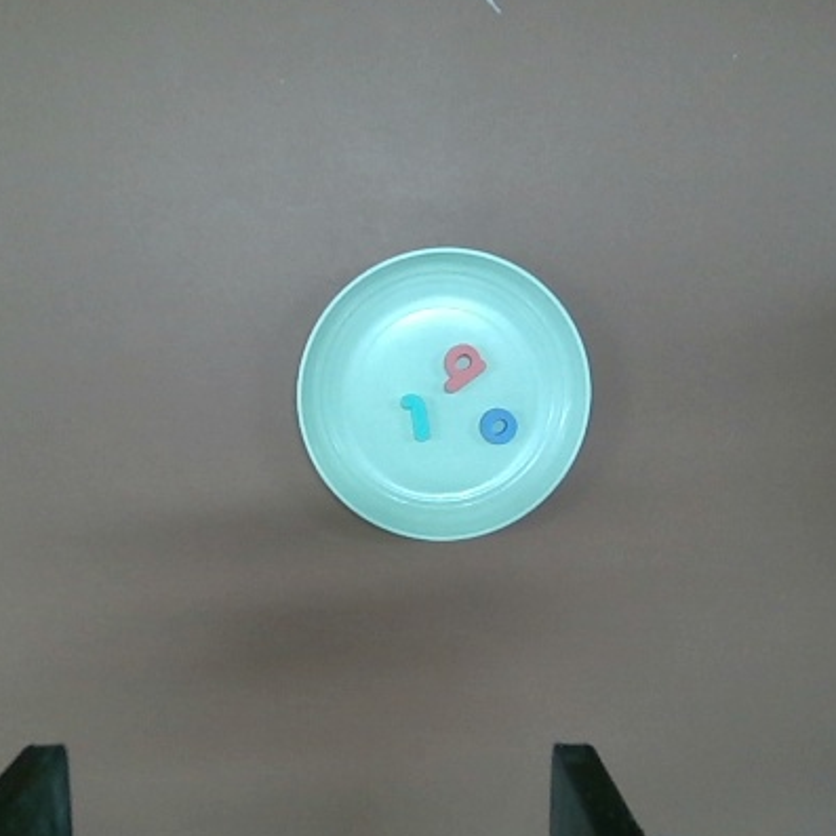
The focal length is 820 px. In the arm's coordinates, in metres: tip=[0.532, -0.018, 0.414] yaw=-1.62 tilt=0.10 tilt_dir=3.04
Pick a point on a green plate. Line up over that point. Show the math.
Green plate: pixel (439, 445)
Where the gripper would land: (352, 432)
Offset right in the image ≈ 0.060 m
Offset up in the image ≈ -0.011 m
Image right, in the arm's axes = (cos(yaw), sin(yaw)) = (cos(-1.62), sin(-1.62)) = (-0.049, -0.999)
Image up, in the arm's axes = (-sin(yaw), cos(yaw)) = (0.999, -0.049)
Move = offset right * image right + offset up * image up = 0.060 * (-0.049, -0.999) + (-0.011) * (0.999, -0.049) = (-0.014, -0.059) m
New position = tip + move = (0.532, -0.018) + (-0.014, -0.059) = (0.518, -0.077) m
Length of the move = sqrt((-0.014)^2 + (-0.059)^2) = 0.061 m
Lined up to begin with (within 0.02 m)? 0.061 >= 0.02, so no
